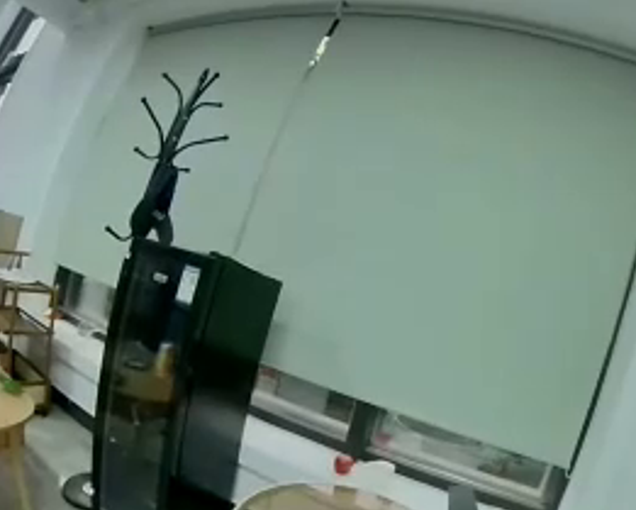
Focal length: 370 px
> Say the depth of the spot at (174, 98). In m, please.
roughly 2.489 m
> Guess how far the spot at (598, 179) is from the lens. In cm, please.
roughly 125.6 cm
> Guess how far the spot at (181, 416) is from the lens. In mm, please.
roughly 1142 mm
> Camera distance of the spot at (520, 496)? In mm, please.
roughly 1156 mm
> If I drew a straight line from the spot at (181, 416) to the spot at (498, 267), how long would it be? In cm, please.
roughly 124.5 cm
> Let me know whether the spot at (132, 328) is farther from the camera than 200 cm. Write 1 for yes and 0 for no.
0
